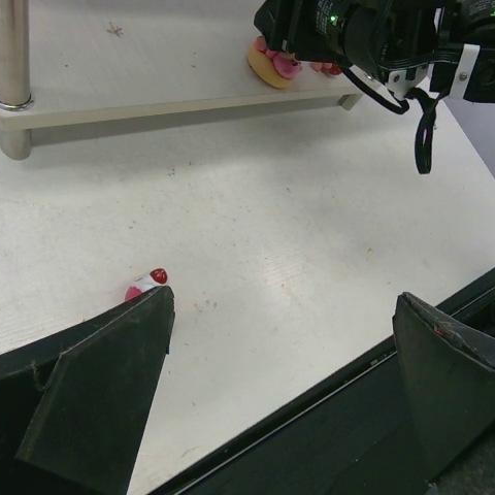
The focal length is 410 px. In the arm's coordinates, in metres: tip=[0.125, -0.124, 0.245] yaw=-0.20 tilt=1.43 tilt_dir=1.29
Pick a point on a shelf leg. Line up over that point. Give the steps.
Shelf leg: at (5, 15)
Spot straight below the gripper: (147, 397)
Error right in the picture: about -0.152 m
Error up in the picture: about 0.187 m
Picture right, in the arm's axes = (cos(yaw), sin(yaw)) = (cos(-0.20), sin(-0.20)) = (0.980, -0.199)
Picture up, in the arm's axes = (-sin(yaw), cos(yaw)) = (0.199, 0.980)
Move = error right * picture right + error up * picture up = -0.152 * (0.980, -0.199) + 0.187 * (0.199, 0.980) = (-0.112, 0.214) m
New position = tip + move = (0.125, -0.124) + (-0.112, 0.214) = (0.013, 0.090) m
Distance to move = sqrt((-0.112)^2 + 0.214^2) = 0.242 m
Lined up already (within 0.02 m)? 0.242 >= 0.02, so no
